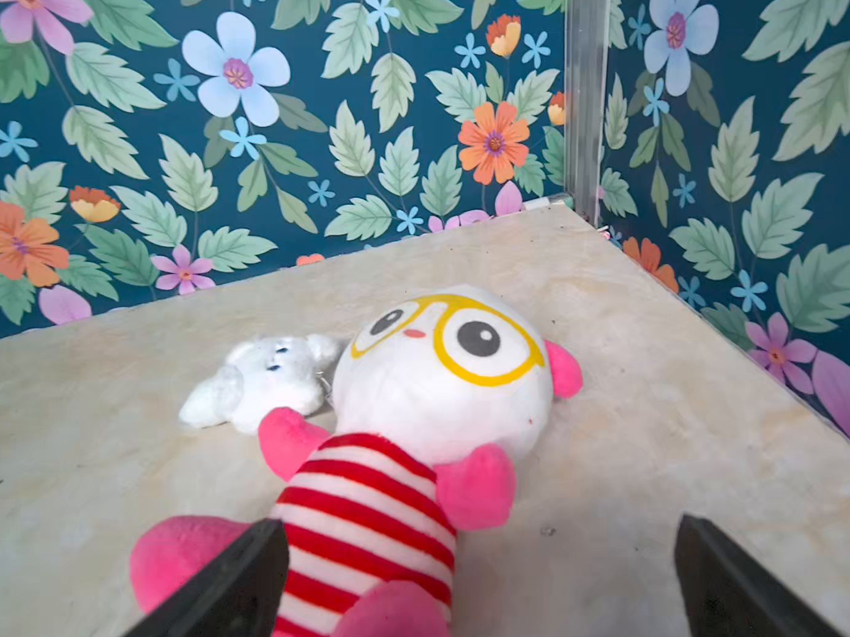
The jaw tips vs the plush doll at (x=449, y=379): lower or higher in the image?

Lower

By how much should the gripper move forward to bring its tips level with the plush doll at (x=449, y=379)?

About 8.8cm

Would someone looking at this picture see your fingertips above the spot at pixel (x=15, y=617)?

Yes

